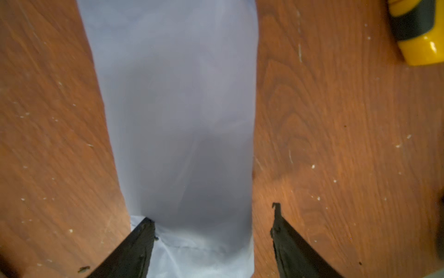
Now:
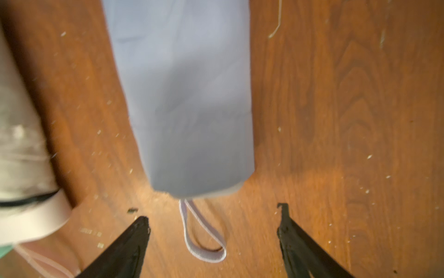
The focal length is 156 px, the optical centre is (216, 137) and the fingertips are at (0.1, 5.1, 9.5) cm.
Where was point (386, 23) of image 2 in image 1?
[299, 37]
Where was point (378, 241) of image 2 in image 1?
[339, 240]
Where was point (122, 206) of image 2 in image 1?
[72, 267]
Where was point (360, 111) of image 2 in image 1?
[294, 125]
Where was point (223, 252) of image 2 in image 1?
out of view
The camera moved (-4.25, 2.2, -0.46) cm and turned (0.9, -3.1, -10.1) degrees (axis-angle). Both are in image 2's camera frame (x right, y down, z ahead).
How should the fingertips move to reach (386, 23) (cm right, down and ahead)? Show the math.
Match in image 1: (299, 37)
Lens distortion: small
With the camera's turn undone = (299, 37) rotated by (-0.9, 3.1, 10.1) degrees = (326, 54)
Parallax in x = 326 - 386 = -60 px
Pixels from centre = 326 - 216 = 110 px
Depth = (focal length * move right - pixels from centre * move ahead) / parallax = (156 * (-4.25) - 110 * (-0.46)) / (-60) = (-663 - (-50.6)) / (-60) = -612.4 / (-60) = 10.2 cm
Right of the camera ~ 11.2 cm
Down from the camera ~ -7.0 cm
Offset = (right, down, depth) - fingertips = (11.2, -7.0, 10.2) - (0.1, 5.1, 9.5) = (11.1, -12.1, 0.7) cm
If I closed now, would that point be between the fingertips? no
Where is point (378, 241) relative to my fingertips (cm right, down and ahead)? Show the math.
Match in image 1: (339, 240)
Lens distortion: small
With the camera's turn undone = (339, 240) rotated by (-0.9, 3.1, 10.1) degrees = (333, 270)
Parallax in x = 333 - 378 = -45 px
Pixels from centre = 333 - 216 = 117 px
Depth = (focal length * move right - pixels from centre * move ahead) / parallax = (156 * (-4.25) - 117 * (-0.46)) / (-45) = (-663 - (-53.82)) / (-45) = -609.18 / (-45) = 13.5 cm
Right of the camera ~ 14.1 cm
Down from the camera ~ 8.5 cm
Offset = (right, down, depth) - fingertips = (14.1, 8.5, 13.5) - (0.1, 5.1, 9.5) = (14.0, 3.4, 4.0) cm
If I closed now, would that point be between the fingertips? no
